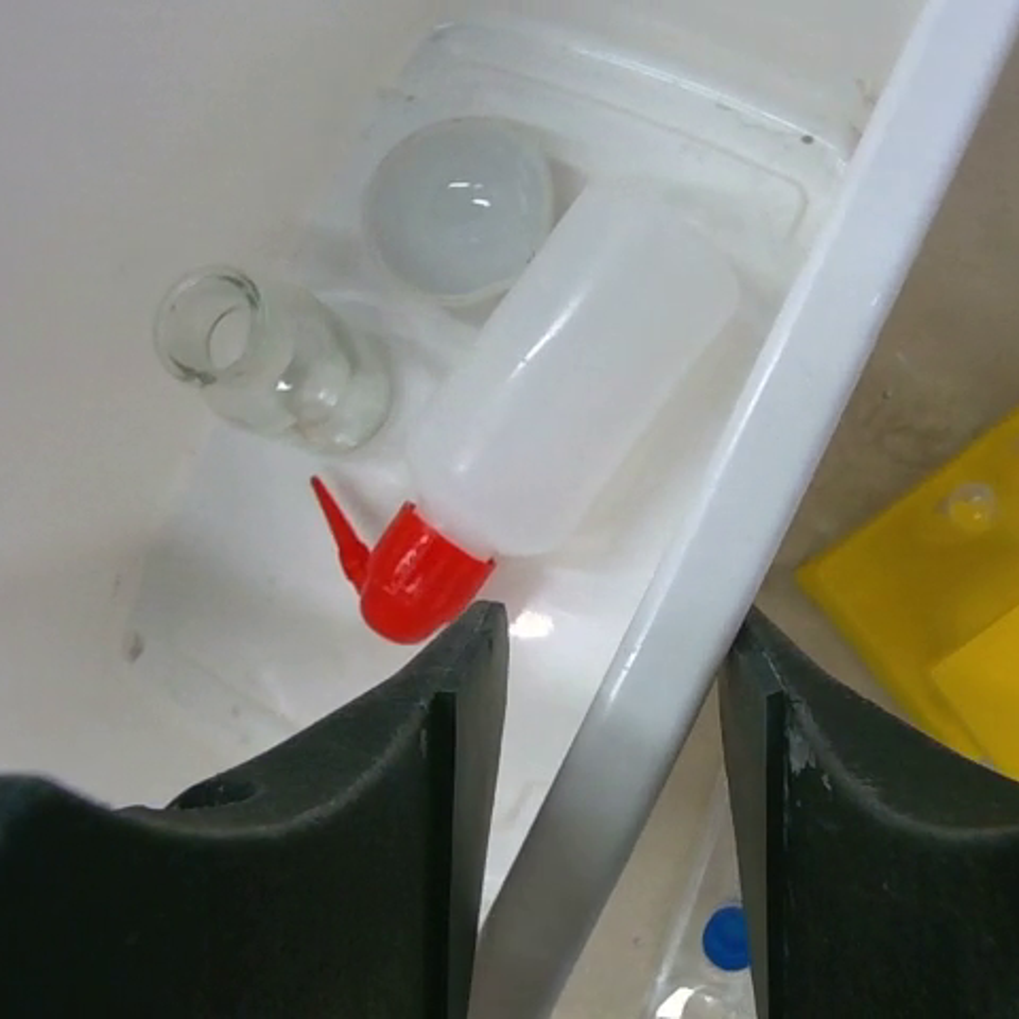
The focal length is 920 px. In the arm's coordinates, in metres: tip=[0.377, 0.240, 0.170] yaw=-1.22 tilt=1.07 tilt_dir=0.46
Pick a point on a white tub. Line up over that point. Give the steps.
White tub: pixel (24, 589)
Going straight down, the gripper lands at: (708, 646)
Error right in the picture ≈ -0.200 m
Error up in the picture ≈ 0.017 m
Picture right, in the arm's axes = (cos(yaw), sin(yaw)) = (cos(-1.22), sin(-1.22)) = (0.344, -0.939)
Picture up, in the arm's axes = (-sin(yaw), cos(yaw)) = (0.939, 0.344)
Move = error right * picture right + error up * picture up = -0.200 * (0.344, -0.939) + 0.017 * (0.939, 0.344) = (-0.053, 0.194) m
New position = tip + move = (0.377, 0.240) + (-0.053, 0.194) = (0.324, 0.434) m
Distance to move = sqrt((-0.053)^2 + 0.194^2) = 0.201 m
Lined up to begin with (within 0.02 m)? 0.201 >= 0.02, so no
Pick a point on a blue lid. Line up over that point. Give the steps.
Blue lid: pixel (718, 939)
Going straight down, the gripper lands at: (708, 646)
Error right in the picture ≈ 0.001 m
Error up in the picture ≈ -0.090 m
Picture right, in the arm's axes = (cos(yaw), sin(yaw)) = (cos(-1.22), sin(-1.22)) = (0.344, -0.939)
Picture up, in the arm's axes = (-sin(yaw), cos(yaw)) = (0.939, 0.344)
Move = error right * picture right + error up * picture up = 0.001 * (0.344, -0.939) + (-0.090) * (0.939, 0.344) = (-0.084, -0.032) m
New position = tip + move = (0.377, 0.240) + (-0.084, -0.032) = (0.293, 0.208) m
Distance to move = sqrt((-0.084)^2 + (-0.032)^2) = 0.090 m
Lined up to begin with (within 0.02 m)? 0.090 >= 0.02, so no
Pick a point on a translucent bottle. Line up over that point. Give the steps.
Translucent bottle: pixel (281, 366)
Going straight down, the gripper lands at: (708, 646)
Error right in the picture ≈ -0.118 m
Error up in the picture ≈ 0.080 m
Picture right, in the arm's axes = (cos(yaw), sin(yaw)) = (cos(-1.22), sin(-1.22)) = (0.344, -0.939)
Picture up, in the arm's axes = (-sin(yaw), cos(yaw)) = (0.939, 0.344)
Move = error right * picture right + error up * picture up = -0.118 * (0.344, -0.939) + 0.080 * (0.939, 0.344) = (0.035, 0.138) m
New position = tip + move = (0.377, 0.240) + (0.035, 0.138) = (0.412, 0.378) m
Distance to move = sqrt(0.035^2 + 0.138^2) = 0.142 m
Lined up to begin with (within 0.02 m)? 0.142 >= 0.02, so no
